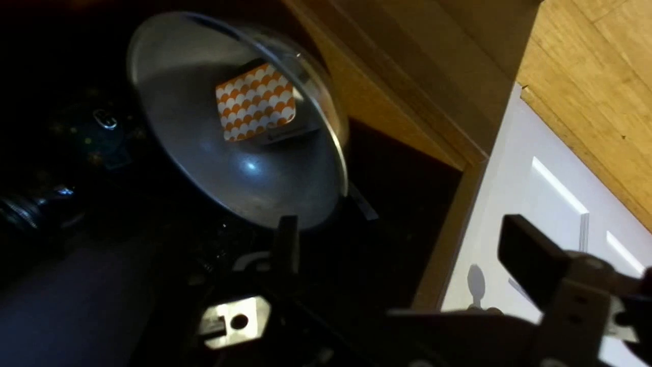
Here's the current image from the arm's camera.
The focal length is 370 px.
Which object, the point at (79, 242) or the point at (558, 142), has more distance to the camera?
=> The point at (558, 142).
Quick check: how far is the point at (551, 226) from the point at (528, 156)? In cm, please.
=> 25.0 cm.
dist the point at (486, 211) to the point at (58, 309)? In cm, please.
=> 94.8 cm.
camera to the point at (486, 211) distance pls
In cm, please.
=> 101.6 cm.
